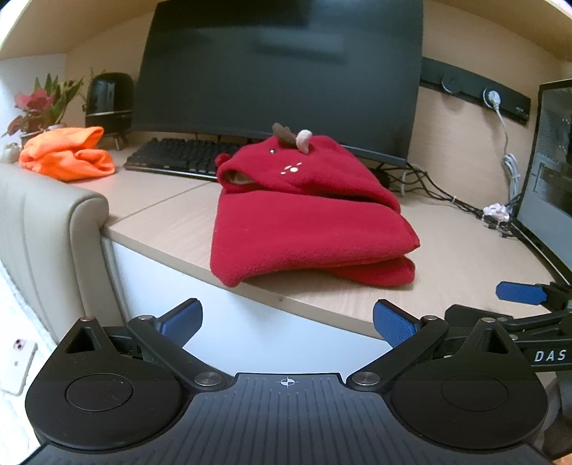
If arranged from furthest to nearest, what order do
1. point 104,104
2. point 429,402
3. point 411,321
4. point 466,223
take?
point 104,104 → point 466,223 → point 411,321 → point 429,402

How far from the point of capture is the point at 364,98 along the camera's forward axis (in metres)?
0.439

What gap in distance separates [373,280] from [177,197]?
0.314 meters

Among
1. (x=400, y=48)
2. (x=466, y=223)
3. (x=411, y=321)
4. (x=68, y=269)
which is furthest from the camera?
(x=466, y=223)

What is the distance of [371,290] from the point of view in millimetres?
254

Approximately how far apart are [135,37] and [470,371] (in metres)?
1.161

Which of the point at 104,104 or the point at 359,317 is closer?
the point at 359,317

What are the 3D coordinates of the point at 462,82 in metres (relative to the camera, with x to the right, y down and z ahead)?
(0.448, -0.392, 0.491)

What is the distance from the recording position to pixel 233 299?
0.809ft

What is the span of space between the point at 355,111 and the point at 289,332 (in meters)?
0.406

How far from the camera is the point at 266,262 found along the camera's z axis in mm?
207

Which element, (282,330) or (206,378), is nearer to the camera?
(206,378)

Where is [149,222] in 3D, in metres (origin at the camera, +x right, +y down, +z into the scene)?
(-0.178, -0.017, 0.312)

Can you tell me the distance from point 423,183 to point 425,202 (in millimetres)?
62

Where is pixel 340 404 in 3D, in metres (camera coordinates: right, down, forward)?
(0.012, 0.038, 0.051)

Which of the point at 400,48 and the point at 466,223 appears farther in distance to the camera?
the point at 466,223

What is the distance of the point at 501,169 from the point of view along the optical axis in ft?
1.805

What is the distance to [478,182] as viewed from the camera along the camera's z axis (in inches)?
23.32

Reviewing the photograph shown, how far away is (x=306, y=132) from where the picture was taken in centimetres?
31.0

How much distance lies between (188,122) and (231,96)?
11.8 centimetres

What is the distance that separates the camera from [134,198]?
370 mm

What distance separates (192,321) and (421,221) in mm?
489

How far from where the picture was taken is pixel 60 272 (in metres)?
0.188
